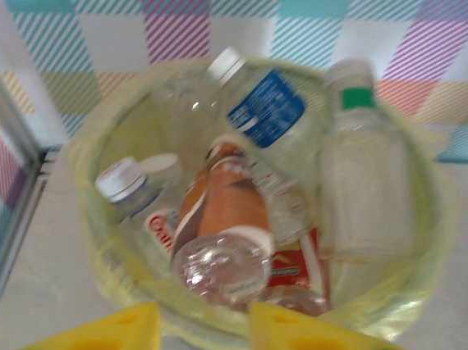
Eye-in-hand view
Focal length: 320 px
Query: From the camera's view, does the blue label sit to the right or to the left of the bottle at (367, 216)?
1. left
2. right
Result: 1
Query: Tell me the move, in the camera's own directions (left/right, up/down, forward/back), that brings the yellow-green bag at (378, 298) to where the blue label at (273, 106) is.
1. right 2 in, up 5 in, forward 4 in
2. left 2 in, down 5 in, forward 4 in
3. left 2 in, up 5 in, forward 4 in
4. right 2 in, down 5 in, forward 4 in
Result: 3
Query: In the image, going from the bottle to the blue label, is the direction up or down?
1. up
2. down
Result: 1
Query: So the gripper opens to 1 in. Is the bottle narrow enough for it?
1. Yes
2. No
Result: 2
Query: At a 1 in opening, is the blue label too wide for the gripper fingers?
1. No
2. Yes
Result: 2
